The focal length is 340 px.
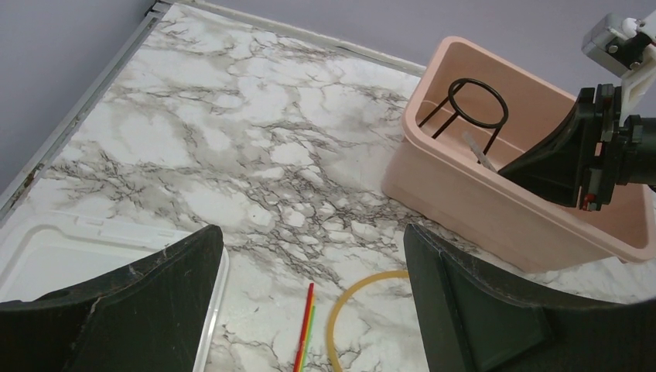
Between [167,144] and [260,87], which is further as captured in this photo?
[260,87]

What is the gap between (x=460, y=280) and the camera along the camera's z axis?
89 mm

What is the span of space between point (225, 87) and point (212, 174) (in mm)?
154

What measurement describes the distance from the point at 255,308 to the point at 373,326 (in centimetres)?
13.2

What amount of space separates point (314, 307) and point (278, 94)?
0.320 m

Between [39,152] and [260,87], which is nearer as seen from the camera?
[39,152]

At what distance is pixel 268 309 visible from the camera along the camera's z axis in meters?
0.360

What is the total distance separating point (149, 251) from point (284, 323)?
0.529 ft

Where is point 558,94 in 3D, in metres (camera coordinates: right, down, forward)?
(0.300, -0.126, 0.437)

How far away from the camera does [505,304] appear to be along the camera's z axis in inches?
2.65

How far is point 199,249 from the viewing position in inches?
4.74

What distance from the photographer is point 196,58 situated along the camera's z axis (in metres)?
0.518

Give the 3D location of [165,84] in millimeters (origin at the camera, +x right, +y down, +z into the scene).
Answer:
(-239, -151, 479)

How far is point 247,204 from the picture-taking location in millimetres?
416

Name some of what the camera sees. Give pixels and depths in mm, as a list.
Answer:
- flat white lid (77, 256): 332 mm

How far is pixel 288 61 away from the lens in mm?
561

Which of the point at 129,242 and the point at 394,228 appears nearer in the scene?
the point at 129,242

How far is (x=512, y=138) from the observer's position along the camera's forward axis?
1.668ft
